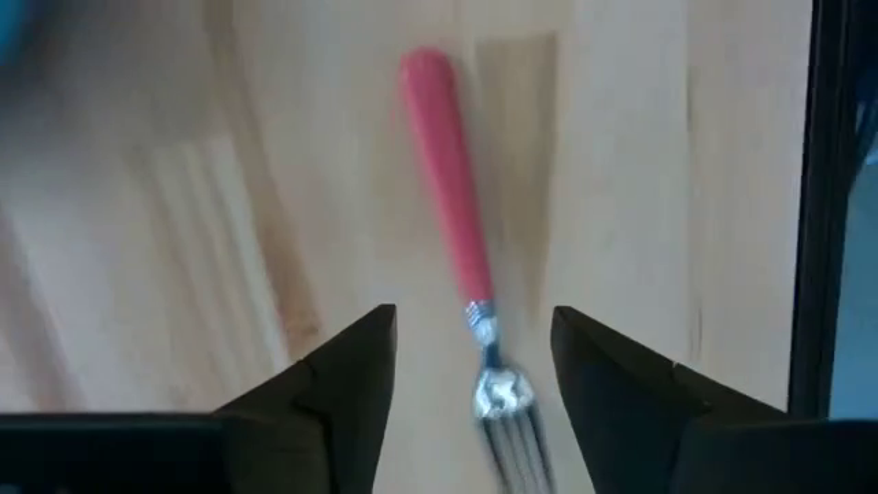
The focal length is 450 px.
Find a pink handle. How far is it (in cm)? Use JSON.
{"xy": [425, 74], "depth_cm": 16.0}
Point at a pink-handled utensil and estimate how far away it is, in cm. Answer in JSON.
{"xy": [504, 400], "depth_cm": 19.9}
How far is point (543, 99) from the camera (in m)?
0.17
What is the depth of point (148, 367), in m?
0.18
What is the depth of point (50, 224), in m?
0.16
